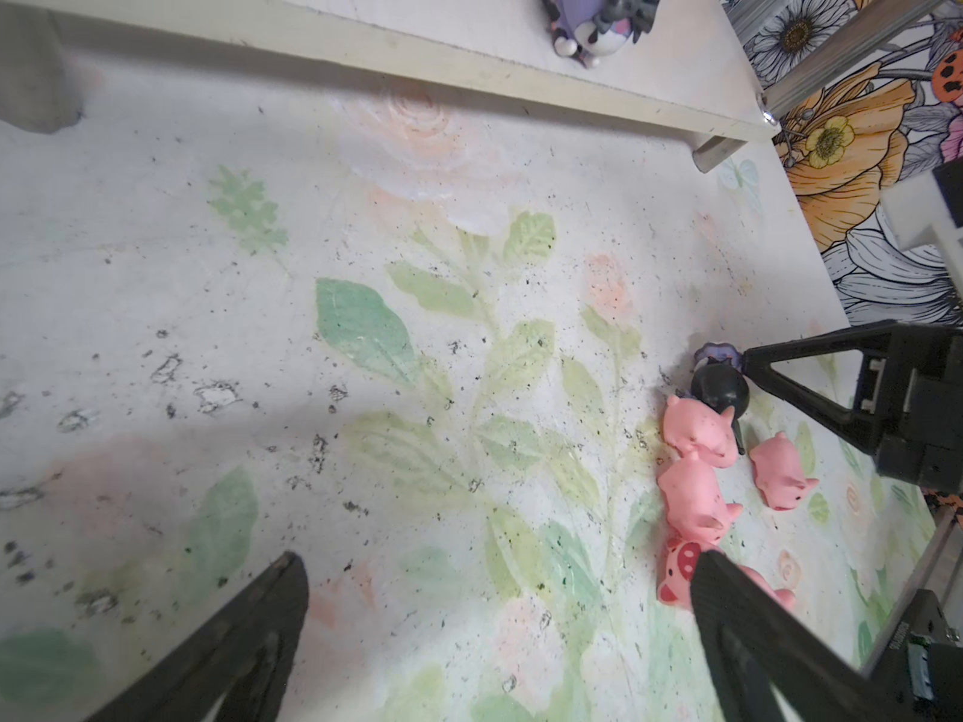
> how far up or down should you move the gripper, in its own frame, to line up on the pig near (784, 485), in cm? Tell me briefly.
It's 11.4 centimetres down.
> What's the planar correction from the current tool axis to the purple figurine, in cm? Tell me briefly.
That's 4.0 centimetres to the right and 12.4 centimetres up.
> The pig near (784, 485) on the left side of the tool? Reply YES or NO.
NO
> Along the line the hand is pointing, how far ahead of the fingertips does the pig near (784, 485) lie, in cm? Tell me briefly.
I'd say 14.3 centimetres.
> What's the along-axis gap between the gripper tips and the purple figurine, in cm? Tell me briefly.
Estimated 14.8 centimetres.
